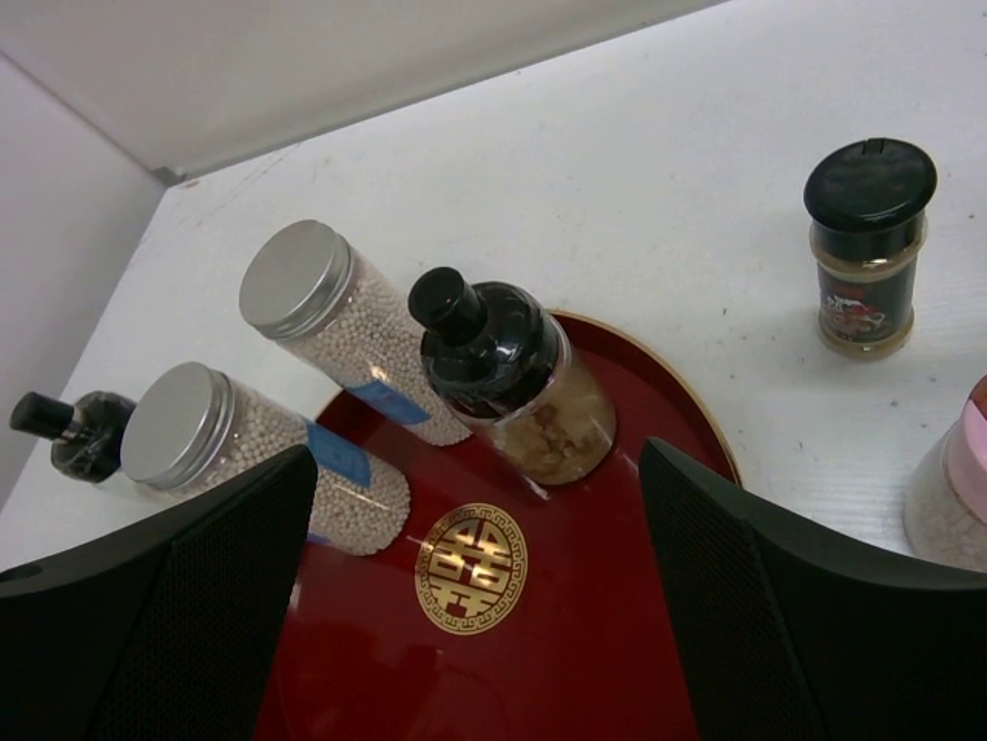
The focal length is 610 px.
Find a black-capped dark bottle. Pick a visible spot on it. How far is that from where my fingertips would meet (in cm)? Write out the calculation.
Where the fingertips would meet: at (475, 454), depth ≈ 14.9 cm
Black-capped dark bottle: at (498, 358), depth ≈ 24.5 cm
Ahead = object depth − fingertip depth = 24.5 − 14.9 = 9.6 cm
Right of the fingertips ≈ 0.6 cm
Down from the fingertips ≈ -2.6 cm
Distance = √(ahead² + right² + down²) = √(9.6² + 0.6² + (-2.6)²) = 10.0 cm
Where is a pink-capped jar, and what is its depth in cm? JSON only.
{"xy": [947, 494], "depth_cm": 19.2}
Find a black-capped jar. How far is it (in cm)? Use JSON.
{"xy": [869, 193], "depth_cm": 21.3}
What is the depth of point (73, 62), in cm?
67.6
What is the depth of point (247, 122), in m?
0.710
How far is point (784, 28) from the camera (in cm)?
40.7
